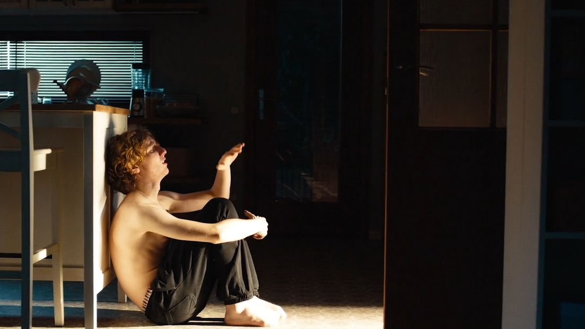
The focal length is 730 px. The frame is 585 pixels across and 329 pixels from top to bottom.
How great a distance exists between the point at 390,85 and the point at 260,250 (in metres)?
2.59

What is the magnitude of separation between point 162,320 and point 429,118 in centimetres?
137

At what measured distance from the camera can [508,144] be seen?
2585 mm

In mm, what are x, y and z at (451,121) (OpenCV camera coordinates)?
(627, -168, 2931)

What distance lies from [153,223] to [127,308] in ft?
2.19

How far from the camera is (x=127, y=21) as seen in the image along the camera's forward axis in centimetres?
584

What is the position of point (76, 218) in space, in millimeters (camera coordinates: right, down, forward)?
(-941, 234, 3130)

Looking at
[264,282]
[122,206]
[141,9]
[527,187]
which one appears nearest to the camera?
[527,187]

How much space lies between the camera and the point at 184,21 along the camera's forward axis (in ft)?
19.2

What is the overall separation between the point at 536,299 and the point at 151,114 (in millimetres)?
3854

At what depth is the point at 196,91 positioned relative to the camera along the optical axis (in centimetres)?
589

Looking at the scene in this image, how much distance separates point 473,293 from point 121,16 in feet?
13.1

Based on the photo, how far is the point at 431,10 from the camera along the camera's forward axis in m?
2.93

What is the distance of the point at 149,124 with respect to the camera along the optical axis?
5.63 meters

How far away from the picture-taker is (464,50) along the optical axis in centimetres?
296

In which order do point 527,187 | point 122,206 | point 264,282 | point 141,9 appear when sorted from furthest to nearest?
1. point 141,9
2. point 264,282
3. point 122,206
4. point 527,187

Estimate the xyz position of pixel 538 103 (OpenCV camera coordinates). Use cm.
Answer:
(74, -18, 225)

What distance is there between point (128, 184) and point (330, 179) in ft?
9.91

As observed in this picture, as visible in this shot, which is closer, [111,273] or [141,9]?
[111,273]

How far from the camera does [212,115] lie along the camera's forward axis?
5.89m

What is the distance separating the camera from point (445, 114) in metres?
2.93

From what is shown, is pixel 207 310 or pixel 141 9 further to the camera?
pixel 141 9

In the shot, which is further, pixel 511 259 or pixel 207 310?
pixel 207 310
